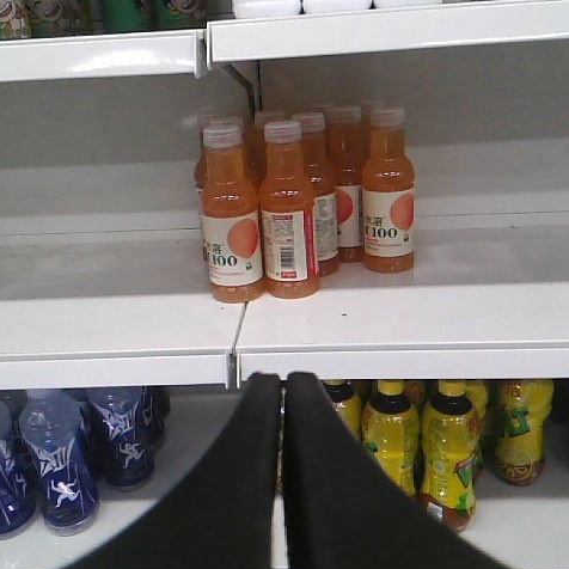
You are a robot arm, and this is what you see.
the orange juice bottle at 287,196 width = 5.5 cm
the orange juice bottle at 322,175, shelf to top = 18.6 cm
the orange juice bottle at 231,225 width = 6.0 cm
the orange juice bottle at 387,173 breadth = 5.7 cm
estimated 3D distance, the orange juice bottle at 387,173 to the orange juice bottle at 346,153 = 6.6 cm
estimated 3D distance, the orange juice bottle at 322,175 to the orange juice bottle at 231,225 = 12.7 cm
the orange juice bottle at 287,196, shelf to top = 18.8 cm
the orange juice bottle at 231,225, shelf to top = 18.8 cm
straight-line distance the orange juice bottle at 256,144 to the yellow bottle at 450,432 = 39.1 cm
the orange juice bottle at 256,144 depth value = 66.1 cm
